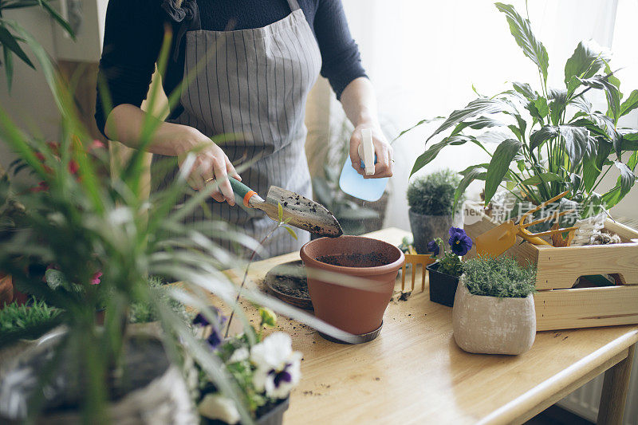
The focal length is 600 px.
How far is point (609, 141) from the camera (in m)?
1.000
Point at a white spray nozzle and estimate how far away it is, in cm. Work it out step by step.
Pixel: (367, 151)
Edges: (365, 128), (369, 175)
Apparent span = √((369 - 365)² + (175 - 128)²) = 47 px
Physical span ≈ 8.8 cm
Distance = focal length · physical span / apparent span = 600 · 8.8 / 47 = 112.3 cm
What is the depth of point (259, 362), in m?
0.680
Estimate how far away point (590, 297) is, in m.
1.005
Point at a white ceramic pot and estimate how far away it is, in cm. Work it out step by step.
Pixel: (493, 323)
Edges: (452, 313), (535, 332)
Apparent span = √((535 - 452)² + (332 - 313)²) = 85 px
Physical span ≈ 12.8 cm
Distance = focal length · physical span / apparent span = 600 · 12.8 / 85 = 90.4 cm
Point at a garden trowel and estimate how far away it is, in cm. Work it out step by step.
Pixel: (289, 209)
Edges: (230, 185), (343, 232)
Apparent span = √((343 - 230)² + (232 - 185)²) = 122 px
Physical span ≈ 20.3 cm
Distance = focal length · physical span / apparent span = 600 · 20.3 / 122 = 99.8 cm
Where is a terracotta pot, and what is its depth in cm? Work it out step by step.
Pixel: (350, 298)
Edges: (343, 236), (363, 333)
Apparent span = √((363 - 343)² + (333 - 236)²) = 99 px
Physical span ≈ 15.2 cm
Distance = focal length · physical span / apparent span = 600 · 15.2 / 99 = 92.1 cm
